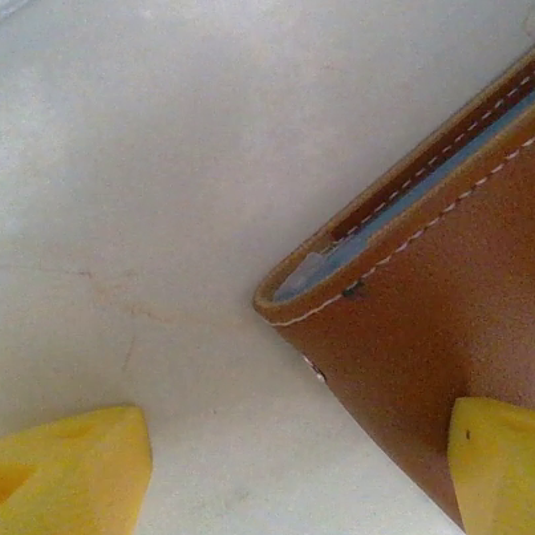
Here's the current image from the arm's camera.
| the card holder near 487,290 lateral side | Right |
